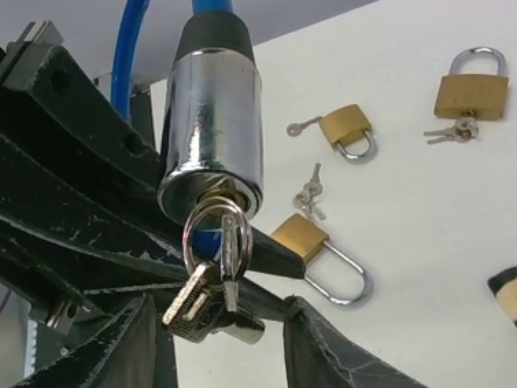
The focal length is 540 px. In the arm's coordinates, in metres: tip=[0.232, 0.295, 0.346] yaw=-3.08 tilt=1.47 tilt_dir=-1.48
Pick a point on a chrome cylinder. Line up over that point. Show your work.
Chrome cylinder: pixel (213, 137)
Going straight down, the gripper lands at: (219, 306)
Error right in the image ≈ 0.013 m
Error up in the image ≈ 0.016 m
Image right, in the arm's axes = (cos(yaw), sin(yaw)) = (cos(-3.08), sin(-3.08)) = (-0.998, -0.062)
Image up, in the arm's axes = (-sin(yaw), cos(yaw)) = (0.062, -0.998)
Move = error right * image right + error up * image up = 0.013 * (-0.998, -0.062) + 0.016 * (0.062, -0.998) = (-0.012, -0.017) m
Goal = tip + move = (0.232, 0.295) + (-0.012, -0.017) = (0.220, 0.278) m
Length of the move = sqrt((-0.012)^2 + (-0.017)^2) = 0.021 m
Lined up before the move (within 0.02 m)? 0.021 >= 0.02, so no
